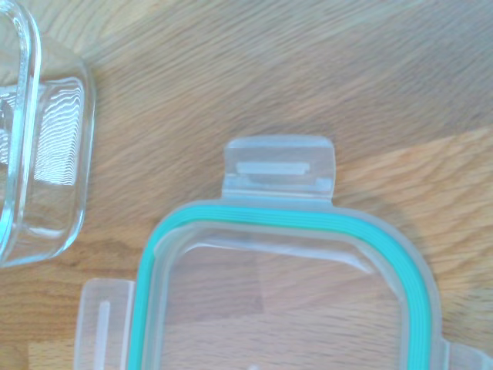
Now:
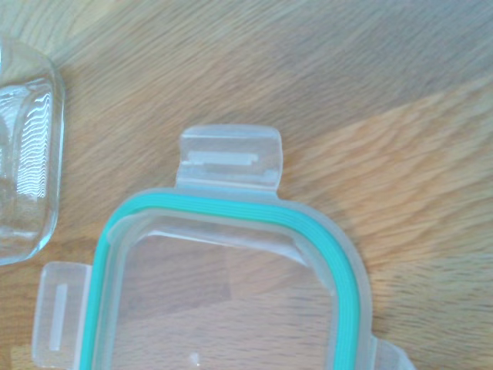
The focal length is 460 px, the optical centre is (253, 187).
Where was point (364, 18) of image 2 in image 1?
[412, 48]
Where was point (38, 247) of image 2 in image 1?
[64, 247]
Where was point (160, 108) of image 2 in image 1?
[196, 117]
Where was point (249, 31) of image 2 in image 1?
[293, 49]
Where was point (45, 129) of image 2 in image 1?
[75, 130]
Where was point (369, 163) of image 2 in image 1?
[410, 191]
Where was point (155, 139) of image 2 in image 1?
[190, 148]
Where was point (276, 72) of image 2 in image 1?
[319, 93]
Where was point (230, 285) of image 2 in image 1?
[262, 298]
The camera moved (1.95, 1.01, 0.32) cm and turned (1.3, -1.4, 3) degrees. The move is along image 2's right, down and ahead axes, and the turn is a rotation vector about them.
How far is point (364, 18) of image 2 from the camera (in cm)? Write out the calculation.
Same point in image 1: (412, 48)
Lens distortion: small
With the camera's turn undone = (412, 48) rotated by (-1.3, 1.4, -3) degrees = (416, 50)
Parallax in x = 416 - 364 = 52 px
Pixels from centre = 416 - 253 = 163 px
Depth = (focal length · move right - pixels from centre · move ahead) / parallax = (460 · 1.95 - 163 · 0.32) / 52 = (897 - 52.16) / 52 = 844.84 / 52 = 16.2 cm
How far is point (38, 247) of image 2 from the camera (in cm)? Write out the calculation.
Same point in image 1: (64, 247)
Lens distortion: small
With the camera's turn undone = (64, 247) rotated by (-1.3, 1.4, -3) degrees = (80, 266)
Parallax in x = 80 - 38 = 42 px
Pixels from centre = 80 - 253 = -173 px
Depth = (focal length · move right - pixels from centre · move ahead) / parallax = (460 · 1.95 - (-173) · 0.32) / 42 = (897 - (-55.36)) / 42 = 952.36 / 42 = 22.7 cm
